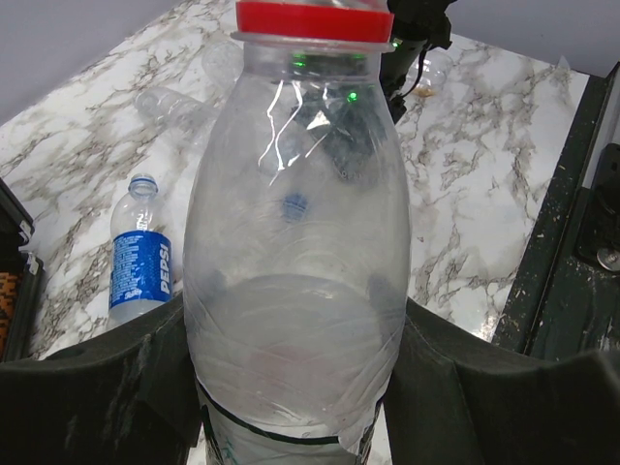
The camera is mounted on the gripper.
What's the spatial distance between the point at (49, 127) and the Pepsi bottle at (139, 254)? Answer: Somewhere around 32.8 cm.
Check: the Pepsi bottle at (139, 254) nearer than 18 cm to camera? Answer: no
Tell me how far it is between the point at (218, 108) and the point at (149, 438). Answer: 53.7 cm or so.
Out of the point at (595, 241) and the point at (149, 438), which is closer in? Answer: Should be the point at (149, 438).
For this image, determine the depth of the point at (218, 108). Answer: Maybe 55.6 cm.
